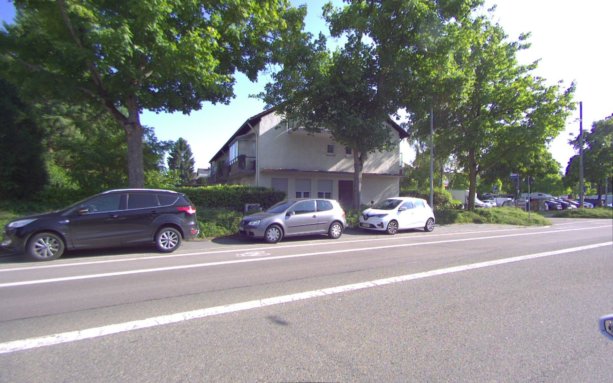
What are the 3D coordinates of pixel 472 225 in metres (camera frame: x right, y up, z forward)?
(8.86, -1.63, 17.00)

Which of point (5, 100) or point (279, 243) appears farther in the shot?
point (5, 100)

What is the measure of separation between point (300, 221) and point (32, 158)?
37.7 feet

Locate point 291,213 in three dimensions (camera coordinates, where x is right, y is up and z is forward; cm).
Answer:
(-63, -67, 1097)

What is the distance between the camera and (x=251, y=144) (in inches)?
975

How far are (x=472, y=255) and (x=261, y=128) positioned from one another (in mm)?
17345

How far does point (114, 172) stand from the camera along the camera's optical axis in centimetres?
1416

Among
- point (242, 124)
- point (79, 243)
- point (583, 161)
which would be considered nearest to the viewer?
point (79, 243)

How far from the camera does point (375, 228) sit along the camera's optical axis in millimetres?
14642

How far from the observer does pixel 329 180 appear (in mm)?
24226

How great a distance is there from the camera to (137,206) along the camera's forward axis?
27.9ft

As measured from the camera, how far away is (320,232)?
12.8m

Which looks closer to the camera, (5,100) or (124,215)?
(124,215)

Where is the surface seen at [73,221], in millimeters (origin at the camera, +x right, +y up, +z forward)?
(-5786, -668, 7722)

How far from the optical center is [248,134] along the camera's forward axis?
976 inches

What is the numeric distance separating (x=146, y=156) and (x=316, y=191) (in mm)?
12985

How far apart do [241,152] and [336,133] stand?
33.5 ft

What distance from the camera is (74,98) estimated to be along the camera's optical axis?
11.7 metres

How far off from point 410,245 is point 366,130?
7133mm

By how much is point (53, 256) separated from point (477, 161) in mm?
23057

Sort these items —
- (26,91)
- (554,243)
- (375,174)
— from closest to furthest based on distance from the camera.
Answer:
(554,243), (26,91), (375,174)

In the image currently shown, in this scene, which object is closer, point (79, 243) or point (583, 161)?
point (79, 243)

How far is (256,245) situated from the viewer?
31.4 ft
